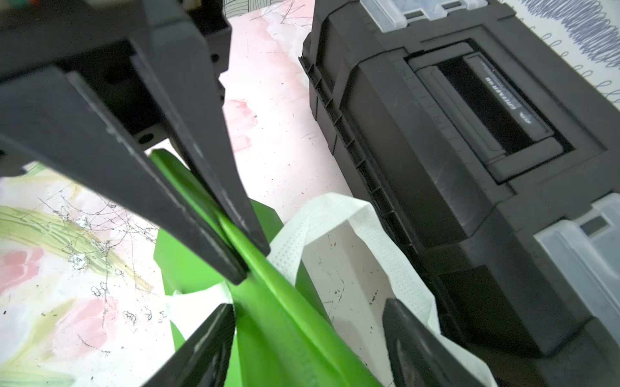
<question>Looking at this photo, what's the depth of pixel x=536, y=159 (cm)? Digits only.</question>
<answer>15.8</answer>
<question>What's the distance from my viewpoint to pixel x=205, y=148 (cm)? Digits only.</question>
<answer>7.3</answer>
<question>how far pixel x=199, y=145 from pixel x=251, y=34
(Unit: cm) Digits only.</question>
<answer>49.4</answer>
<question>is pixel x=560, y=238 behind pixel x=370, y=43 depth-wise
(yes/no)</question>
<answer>no</answer>
